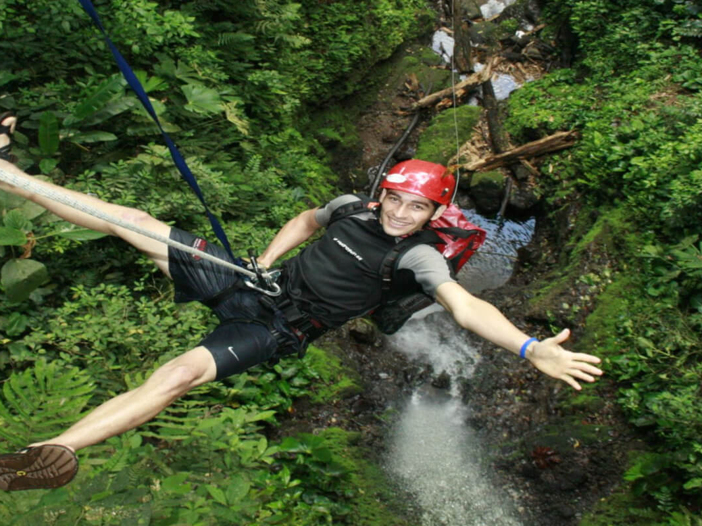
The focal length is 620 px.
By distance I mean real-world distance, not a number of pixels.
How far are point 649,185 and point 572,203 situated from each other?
1.40 meters

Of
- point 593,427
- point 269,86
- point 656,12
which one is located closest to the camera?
point 593,427

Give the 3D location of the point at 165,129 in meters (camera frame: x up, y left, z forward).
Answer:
(1.32, 1.85, 6.08)

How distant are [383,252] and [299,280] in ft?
1.84

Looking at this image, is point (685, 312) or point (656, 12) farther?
point (656, 12)

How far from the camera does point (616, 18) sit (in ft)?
32.8

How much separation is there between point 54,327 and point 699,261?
5.69 metres

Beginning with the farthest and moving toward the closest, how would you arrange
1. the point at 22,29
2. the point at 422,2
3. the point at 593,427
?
1. the point at 422,2
2. the point at 593,427
3. the point at 22,29

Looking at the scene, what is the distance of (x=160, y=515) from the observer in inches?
110

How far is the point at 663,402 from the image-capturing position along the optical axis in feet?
17.9

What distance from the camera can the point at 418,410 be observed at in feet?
21.9

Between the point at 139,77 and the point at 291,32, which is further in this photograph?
the point at 291,32

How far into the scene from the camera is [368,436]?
6094 millimetres

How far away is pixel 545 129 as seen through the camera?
9.55m

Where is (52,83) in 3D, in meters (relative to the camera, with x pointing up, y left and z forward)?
(1.59, 2.65, 5.34)

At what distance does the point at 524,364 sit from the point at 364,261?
3.96 meters

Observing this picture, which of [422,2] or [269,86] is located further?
[422,2]

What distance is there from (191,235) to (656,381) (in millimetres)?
4414

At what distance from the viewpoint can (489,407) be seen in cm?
671

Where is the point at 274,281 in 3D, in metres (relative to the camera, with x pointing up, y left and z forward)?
(-0.11, 0.48, 3.88)

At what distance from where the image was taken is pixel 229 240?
591cm

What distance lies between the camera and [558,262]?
26.6 feet

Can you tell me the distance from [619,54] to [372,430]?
695 cm
